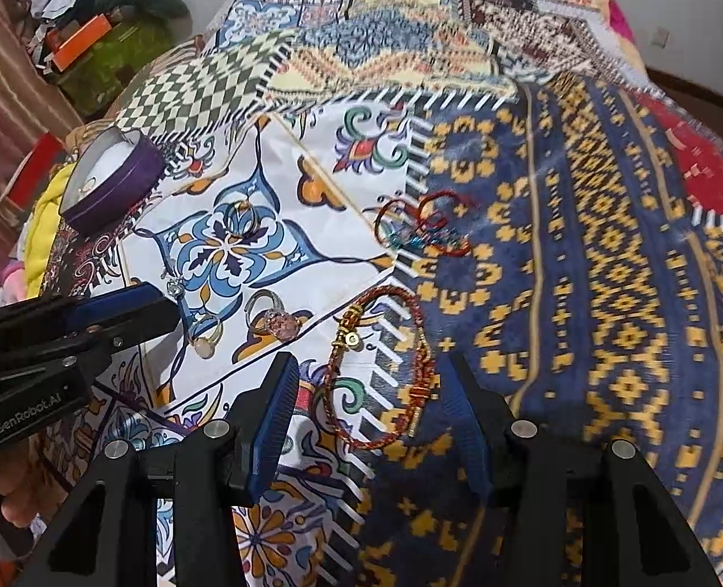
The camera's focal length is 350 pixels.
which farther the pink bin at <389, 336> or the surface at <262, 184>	no pink bin in view
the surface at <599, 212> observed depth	4.9in
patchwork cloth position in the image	<603, 241>
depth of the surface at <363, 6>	15.5in
